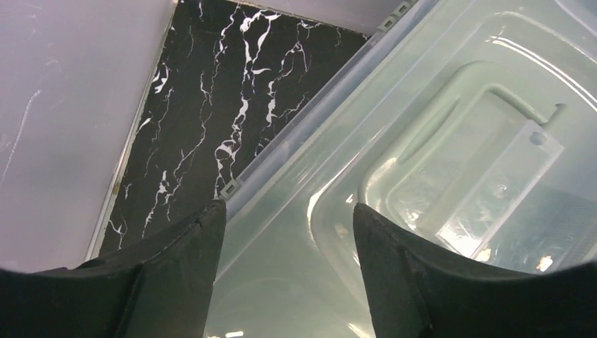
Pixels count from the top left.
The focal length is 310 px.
- farther-by the surface at (96, 144) vs the surface at (459, 313) (centimetres): 28.2
- the surface at (153, 192) depth (from camera) (centimetres): 36.0
- the surface at (288, 194) depth (from camera) (centimetres): 17.0
- d(the surface at (152, 89), the surface at (459, 313)) (centimetres): 39.8
- the surface at (554, 53) range from camera (centimetres): 17.2
- the surface at (267, 69) depth estimate (centimetres): 37.8
